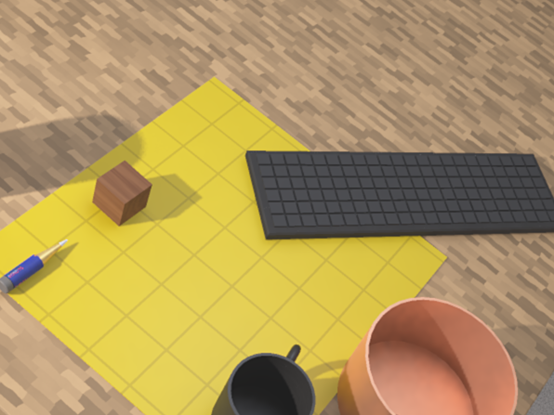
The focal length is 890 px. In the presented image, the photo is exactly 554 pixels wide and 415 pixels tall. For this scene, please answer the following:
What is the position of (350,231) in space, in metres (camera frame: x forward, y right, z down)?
(1.105, 0.091, 0.030)

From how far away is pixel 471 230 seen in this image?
1166 millimetres

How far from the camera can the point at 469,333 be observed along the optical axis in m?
0.992

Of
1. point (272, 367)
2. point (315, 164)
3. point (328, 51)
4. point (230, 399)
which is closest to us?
point (230, 399)

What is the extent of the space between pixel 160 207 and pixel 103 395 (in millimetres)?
251

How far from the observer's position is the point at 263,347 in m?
0.988

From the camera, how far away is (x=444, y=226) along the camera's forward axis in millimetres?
1153

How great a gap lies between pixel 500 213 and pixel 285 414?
0.435 meters

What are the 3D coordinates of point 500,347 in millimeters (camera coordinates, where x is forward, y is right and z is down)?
(963, 241, 151)

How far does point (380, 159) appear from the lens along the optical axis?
118.8 cm

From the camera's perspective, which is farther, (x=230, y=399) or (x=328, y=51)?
(x=328, y=51)

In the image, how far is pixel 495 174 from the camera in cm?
123.4

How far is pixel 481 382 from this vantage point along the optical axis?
0.998m

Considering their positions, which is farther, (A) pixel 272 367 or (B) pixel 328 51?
(B) pixel 328 51

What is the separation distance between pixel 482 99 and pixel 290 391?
62.4 cm

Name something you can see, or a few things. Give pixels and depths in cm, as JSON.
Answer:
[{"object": "block", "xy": [122, 192], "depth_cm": 100.4}, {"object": "mug", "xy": [264, 406], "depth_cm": 94.2}, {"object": "keyboard", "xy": [400, 194], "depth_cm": 116.0}, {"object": "pot", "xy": [426, 388], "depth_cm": 101.2}]

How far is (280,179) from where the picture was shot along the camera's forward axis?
1118mm

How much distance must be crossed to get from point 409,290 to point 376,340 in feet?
0.330
